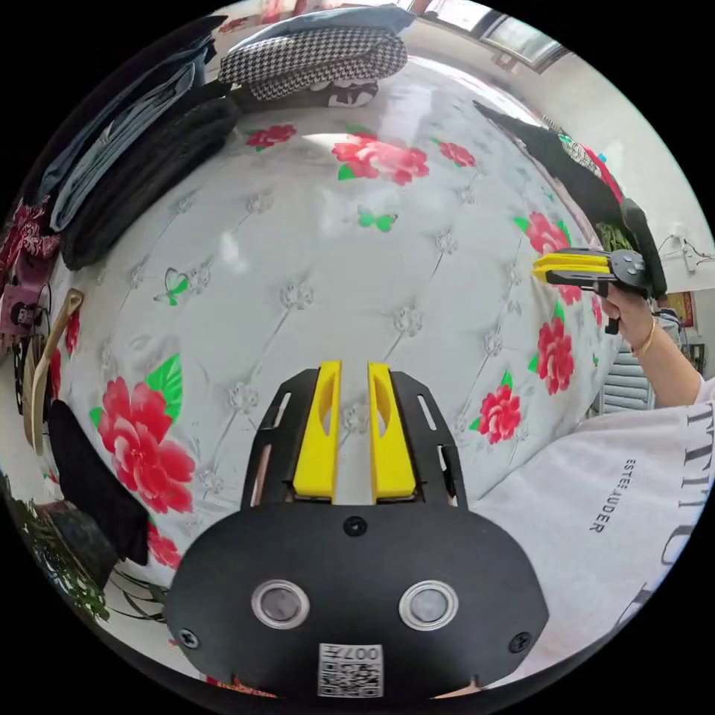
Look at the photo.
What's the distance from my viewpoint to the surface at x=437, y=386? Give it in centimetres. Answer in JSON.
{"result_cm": 22}
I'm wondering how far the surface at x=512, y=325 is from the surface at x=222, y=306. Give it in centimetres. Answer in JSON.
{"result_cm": 35}
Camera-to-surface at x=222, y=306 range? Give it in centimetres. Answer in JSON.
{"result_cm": 18}
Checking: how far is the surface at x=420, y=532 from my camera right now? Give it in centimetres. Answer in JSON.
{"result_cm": 4}
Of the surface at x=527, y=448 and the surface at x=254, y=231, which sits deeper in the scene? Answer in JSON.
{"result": "surface at x=527, y=448"}
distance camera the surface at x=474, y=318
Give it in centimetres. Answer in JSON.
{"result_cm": 23}
